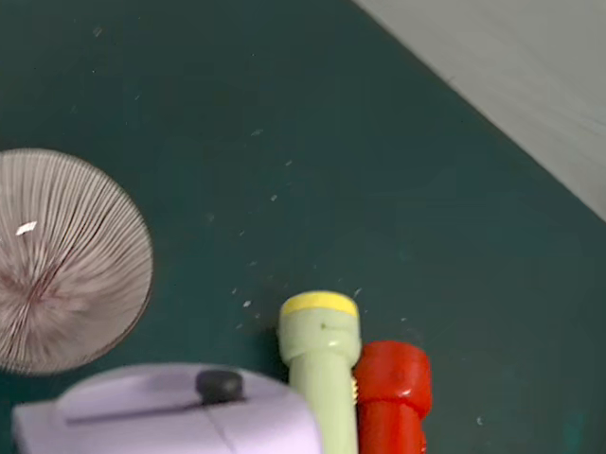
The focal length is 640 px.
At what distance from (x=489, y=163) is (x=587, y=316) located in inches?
5.53

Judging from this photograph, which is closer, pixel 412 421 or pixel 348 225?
pixel 412 421

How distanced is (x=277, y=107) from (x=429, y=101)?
0.164 meters

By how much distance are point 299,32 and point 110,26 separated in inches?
7.04

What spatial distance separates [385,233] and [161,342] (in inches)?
7.95

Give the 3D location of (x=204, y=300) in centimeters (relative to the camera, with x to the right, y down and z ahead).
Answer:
(-6.3, 4.2, 38.6)

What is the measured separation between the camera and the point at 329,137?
52.0 centimetres

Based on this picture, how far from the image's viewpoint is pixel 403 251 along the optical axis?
491 millimetres

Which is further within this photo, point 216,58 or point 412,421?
point 216,58

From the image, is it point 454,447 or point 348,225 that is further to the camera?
point 348,225

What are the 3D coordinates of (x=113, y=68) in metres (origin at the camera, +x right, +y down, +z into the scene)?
(-0.141, -0.110, 0.451)

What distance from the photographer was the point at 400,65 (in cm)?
62.0

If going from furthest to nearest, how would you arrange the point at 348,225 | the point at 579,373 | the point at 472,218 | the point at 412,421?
the point at 472,218 > the point at 579,373 > the point at 348,225 > the point at 412,421

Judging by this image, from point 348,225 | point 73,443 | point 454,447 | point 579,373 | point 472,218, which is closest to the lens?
point 73,443

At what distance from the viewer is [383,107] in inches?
22.63

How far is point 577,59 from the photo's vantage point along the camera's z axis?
0.649 meters

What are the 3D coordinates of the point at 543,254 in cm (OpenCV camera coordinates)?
(18.5, 2.1, 56.5)

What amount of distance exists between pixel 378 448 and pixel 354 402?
0.025 meters

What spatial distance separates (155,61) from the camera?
47.6 centimetres

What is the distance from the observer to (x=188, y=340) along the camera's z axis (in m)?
0.366

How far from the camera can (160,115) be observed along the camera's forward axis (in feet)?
1.474

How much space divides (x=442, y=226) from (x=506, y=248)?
0.187 ft

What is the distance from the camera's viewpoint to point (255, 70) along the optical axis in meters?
0.523
